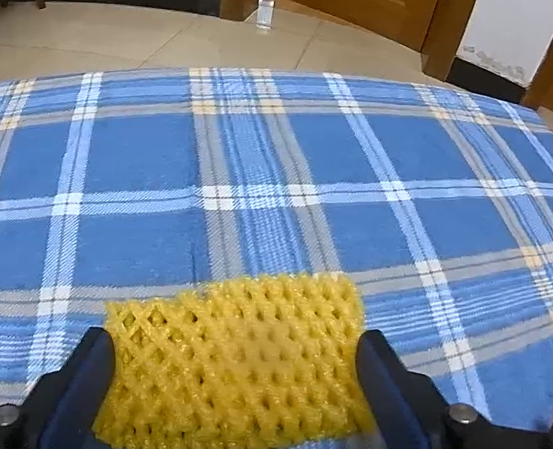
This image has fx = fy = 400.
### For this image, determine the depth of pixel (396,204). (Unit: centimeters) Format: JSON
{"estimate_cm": 18}

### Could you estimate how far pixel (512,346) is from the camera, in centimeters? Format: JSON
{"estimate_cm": 14}

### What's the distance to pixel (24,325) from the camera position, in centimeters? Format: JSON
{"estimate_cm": 12}

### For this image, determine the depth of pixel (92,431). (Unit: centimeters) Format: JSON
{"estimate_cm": 10}

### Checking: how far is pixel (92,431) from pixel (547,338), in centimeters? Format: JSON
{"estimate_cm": 19}

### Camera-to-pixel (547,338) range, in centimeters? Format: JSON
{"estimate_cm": 15}

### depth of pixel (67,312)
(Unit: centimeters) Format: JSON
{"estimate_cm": 13}

